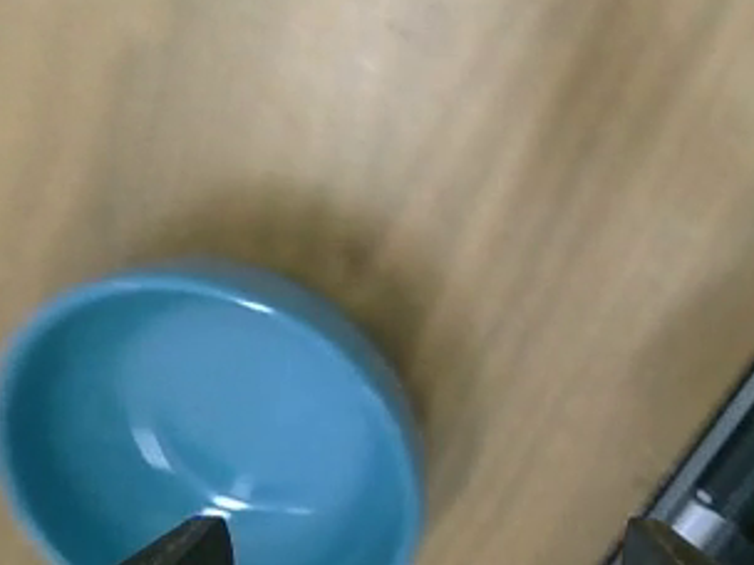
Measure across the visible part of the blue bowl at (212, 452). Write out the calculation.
Actual size ≈ 11.3 cm
Opposite edges: (3, 353), (420, 537)
Size in the image = √((420 - 3)² + (537 - 353)²) = 456 px
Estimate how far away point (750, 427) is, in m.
0.268
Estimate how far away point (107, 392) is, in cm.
27.7
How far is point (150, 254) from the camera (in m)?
0.267
